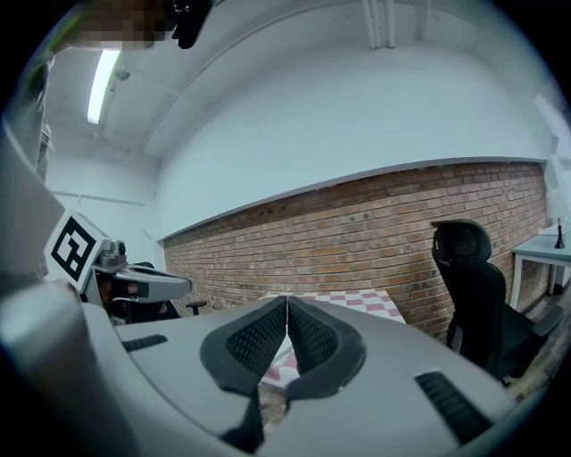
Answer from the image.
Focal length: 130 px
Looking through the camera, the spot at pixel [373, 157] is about 61 cm away.
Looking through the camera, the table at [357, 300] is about 62 cm away.
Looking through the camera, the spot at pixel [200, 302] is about 109 cm away.
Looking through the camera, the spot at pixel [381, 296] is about 58 cm away.
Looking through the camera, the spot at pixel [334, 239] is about 82 cm away.
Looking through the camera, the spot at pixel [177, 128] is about 157 cm away.
